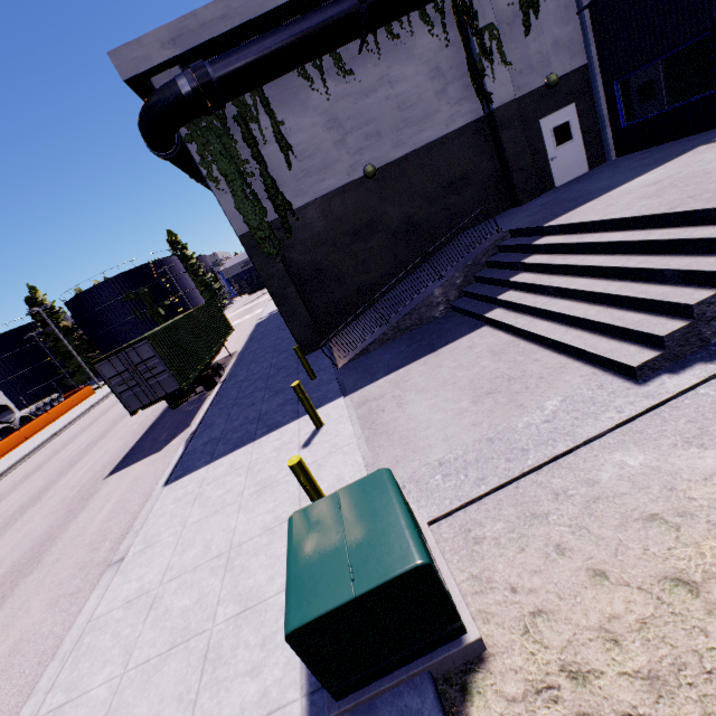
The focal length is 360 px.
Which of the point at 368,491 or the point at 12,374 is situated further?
the point at 12,374

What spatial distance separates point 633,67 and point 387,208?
9026 mm

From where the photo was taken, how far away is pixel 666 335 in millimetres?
5000

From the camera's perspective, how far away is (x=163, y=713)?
151 inches

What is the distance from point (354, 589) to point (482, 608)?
4.94 feet

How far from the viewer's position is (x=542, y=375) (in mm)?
6250

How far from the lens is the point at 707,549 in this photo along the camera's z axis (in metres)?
3.14

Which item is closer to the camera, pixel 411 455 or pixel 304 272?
pixel 411 455

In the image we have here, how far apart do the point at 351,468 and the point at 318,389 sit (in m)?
4.26

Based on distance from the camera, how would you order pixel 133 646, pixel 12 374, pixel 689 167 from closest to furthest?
pixel 133 646 → pixel 689 167 → pixel 12 374

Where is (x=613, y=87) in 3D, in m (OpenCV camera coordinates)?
(9.04, -9.56, 12.66)

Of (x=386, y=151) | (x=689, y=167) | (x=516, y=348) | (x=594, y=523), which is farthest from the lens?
(x=386, y=151)

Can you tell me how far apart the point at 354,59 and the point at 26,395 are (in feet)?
228

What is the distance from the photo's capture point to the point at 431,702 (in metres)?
2.93

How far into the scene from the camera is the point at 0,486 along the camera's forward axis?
62.4 feet

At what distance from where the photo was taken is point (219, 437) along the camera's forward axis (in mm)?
10312

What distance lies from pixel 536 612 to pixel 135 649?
5.09 m

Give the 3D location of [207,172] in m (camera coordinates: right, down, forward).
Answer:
(-4.93, -6.07, 11.73)

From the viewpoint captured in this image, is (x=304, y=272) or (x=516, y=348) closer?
(x=516, y=348)

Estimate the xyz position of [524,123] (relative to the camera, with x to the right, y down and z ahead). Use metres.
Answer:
(6.09, -8.59, 13.12)

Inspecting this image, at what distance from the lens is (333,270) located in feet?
45.2

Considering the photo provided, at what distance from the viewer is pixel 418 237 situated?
13945 millimetres

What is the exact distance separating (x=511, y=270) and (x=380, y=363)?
4398 mm
